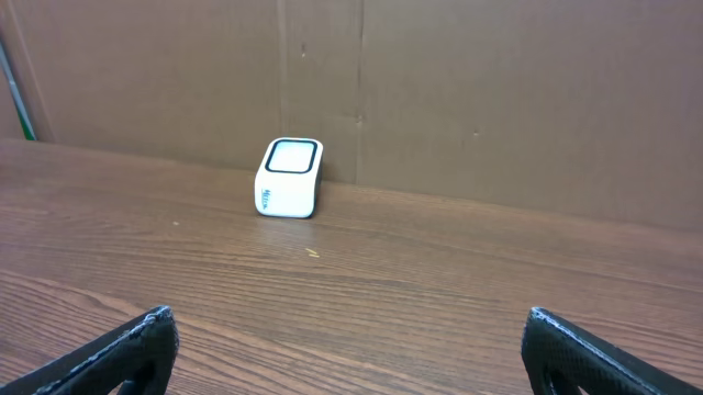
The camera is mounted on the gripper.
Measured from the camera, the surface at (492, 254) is 464 millimeters away.
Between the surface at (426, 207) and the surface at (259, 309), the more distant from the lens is the surface at (426, 207).
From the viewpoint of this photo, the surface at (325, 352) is 314 millimeters away.
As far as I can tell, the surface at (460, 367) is 303 millimeters from the camera.
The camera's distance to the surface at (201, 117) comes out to 715 millimeters.
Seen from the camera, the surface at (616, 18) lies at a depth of 461 millimeters.
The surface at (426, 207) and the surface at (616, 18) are 357 millimeters apart.
